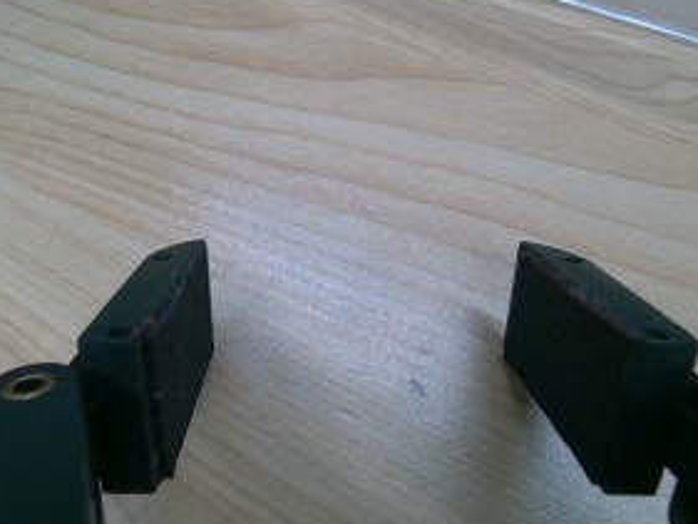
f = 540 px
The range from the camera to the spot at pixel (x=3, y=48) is 6 in.
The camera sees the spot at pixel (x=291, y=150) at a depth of 5 in.
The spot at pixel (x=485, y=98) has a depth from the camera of 6 in.
